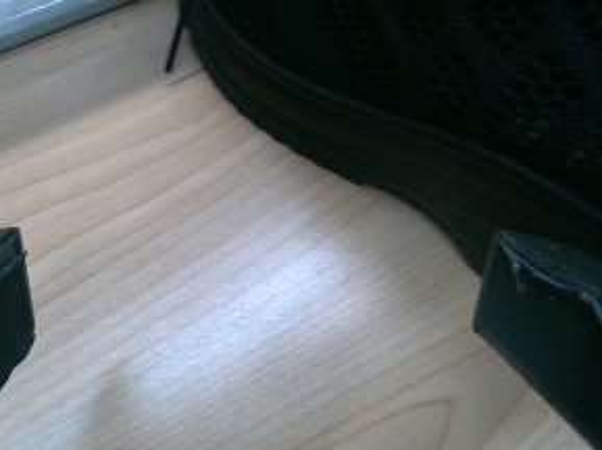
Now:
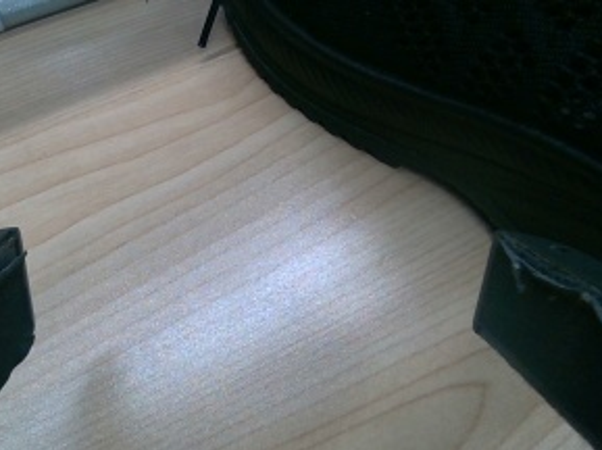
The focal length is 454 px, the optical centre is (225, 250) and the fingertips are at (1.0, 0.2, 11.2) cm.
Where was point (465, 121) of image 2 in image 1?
[420, 141]
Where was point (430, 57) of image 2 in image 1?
[381, 79]
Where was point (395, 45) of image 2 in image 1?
[349, 68]
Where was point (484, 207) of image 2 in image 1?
[446, 222]
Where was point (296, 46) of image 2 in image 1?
[257, 70]
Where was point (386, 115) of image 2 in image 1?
[347, 135]
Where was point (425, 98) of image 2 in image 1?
[381, 119]
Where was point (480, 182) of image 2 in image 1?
[440, 198]
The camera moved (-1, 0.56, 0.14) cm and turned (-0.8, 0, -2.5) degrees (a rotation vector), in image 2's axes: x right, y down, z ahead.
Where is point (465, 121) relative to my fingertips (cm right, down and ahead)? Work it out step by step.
In image 1: (420, 141)
Lens distortion: small
Without the rotation = (420, 141) rotated by (0.8, 0, 2.5) degrees = (425, 143)
Shift in x = 425 - 465 = -40 px
Pixels from centre = 425 - 225 = 200 px
Depth = (focal length * move right - pixels from centre * move ahead) / shift = (454 * (-1) - 200 * 0.14) / (-40) = (-454 - 28) / (-40) = -482 / (-40) = 12.1 cm
Right of the camera = (x - centre x) * depth / focal length = (465 - 225) * 12.1 / 454 = 6.4 cm
Down from the camera = (y - centre y) * depth / focal length = (121 - 250) * 12.1 / 454 = -3.4 cm
From the fingertips = (right, down, depth) - fingertips = (6.4, -3.4, 12.1) - (1.0, 0.2, 11.2) = (5.4, -3.6, 0.9) cm
Between the fingers? no
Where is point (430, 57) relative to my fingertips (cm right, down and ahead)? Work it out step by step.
In image 1: (381, 79)
Lens distortion: small
Without the rotation = (381, 79) rotated by (0.8, 0, 2.5) degrees = (389, 79)
Shift in x = 389 - 430 = -41 px
Pixels from centre = 389 - 225 = 164 px
Depth = (focal length * move right - pixels from centre * move ahead) / shift = (454 * (-1) - 164 * 0.14) / (-41) = (-454 - 22.96) / (-41) = -476.96 / (-41) = 11.6 cm
Right of the camera = (x - centre x) * depth / focal length = (430 - 225) * 11.6 / 454 = 5.2 cm
Down from the camera = (y - centre y) * depth / focal length = (57 - 250) * 11.6 / 454 = -4.9 cm
From the fingertips = (right, down, depth) - fingertips = (5.2, -4.9, 11.6) - (1.0, 0.2, 11.2) = (4.2, -5.1, 0.4) cm
Between the fingers? no
